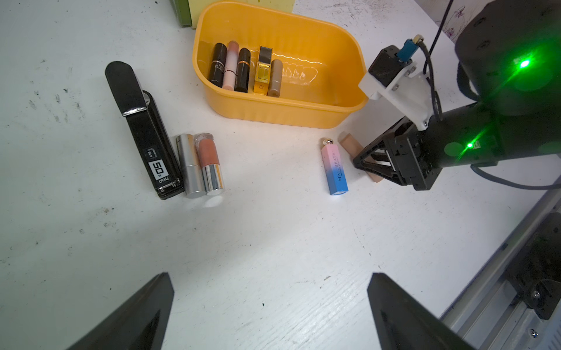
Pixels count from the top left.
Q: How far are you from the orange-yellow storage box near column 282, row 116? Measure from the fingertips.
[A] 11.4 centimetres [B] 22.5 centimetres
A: [B]
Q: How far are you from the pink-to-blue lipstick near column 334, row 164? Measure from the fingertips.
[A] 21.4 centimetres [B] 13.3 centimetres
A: [A]
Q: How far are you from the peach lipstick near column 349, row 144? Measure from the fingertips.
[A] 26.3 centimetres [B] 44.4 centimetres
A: [A]
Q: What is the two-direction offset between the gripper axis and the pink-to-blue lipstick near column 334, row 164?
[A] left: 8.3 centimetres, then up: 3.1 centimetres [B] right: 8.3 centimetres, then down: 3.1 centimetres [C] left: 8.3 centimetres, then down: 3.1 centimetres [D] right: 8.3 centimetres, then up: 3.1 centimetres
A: [B]
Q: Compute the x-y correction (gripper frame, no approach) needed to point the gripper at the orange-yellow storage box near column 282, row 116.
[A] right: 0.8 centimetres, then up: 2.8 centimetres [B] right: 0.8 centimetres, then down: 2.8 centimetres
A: [A]
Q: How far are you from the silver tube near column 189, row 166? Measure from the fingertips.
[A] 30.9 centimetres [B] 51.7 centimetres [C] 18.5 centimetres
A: [C]
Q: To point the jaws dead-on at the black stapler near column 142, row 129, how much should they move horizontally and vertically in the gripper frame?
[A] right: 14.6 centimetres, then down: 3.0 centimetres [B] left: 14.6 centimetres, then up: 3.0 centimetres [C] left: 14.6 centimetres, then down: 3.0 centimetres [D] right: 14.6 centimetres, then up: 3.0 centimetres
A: [B]
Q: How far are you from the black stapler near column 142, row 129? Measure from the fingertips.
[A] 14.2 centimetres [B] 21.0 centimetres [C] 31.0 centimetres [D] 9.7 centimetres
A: [B]
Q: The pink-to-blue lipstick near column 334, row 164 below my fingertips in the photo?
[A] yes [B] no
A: [B]
